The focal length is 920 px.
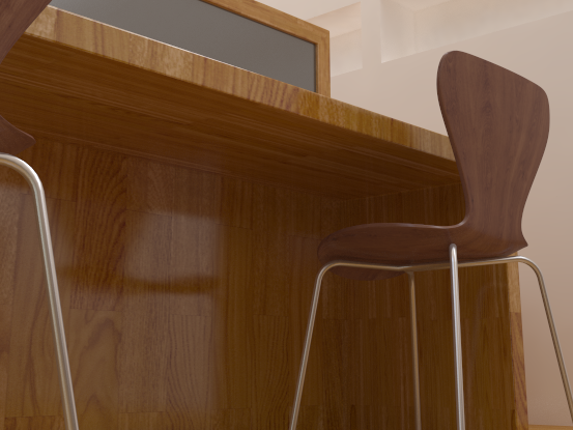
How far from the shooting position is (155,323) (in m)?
1.81

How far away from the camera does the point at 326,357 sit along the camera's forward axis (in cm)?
218

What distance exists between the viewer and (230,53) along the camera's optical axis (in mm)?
2123

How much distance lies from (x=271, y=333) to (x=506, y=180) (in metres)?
0.66

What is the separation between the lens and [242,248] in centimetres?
202

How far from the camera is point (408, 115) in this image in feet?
10.2

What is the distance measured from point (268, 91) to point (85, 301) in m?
0.55

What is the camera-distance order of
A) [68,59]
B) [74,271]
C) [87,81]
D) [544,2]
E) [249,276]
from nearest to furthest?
[68,59] → [87,81] → [74,271] → [249,276] → [544,2]

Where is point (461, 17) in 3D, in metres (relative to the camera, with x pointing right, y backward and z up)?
(0.63, -3.29, 0.71)

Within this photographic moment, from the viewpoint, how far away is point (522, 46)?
285cm

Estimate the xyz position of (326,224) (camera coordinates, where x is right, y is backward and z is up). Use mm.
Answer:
(98, -2240, -22)

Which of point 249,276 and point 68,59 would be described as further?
point 249,276

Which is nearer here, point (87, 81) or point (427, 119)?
point (87, 81)

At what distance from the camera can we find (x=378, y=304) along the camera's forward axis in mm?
2169

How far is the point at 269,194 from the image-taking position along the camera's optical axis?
210 cm

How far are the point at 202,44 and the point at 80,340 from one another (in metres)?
0.74

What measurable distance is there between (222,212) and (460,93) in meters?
0.63

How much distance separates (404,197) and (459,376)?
75 centimetres

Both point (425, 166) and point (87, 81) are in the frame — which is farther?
point (425, 166)

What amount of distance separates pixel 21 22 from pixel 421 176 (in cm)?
123

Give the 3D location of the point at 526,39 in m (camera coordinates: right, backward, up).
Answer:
(0.75, -2.85, 0.55)

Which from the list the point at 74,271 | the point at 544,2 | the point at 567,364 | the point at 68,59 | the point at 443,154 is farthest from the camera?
the point at 544,2

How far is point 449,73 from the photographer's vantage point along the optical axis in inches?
61.1
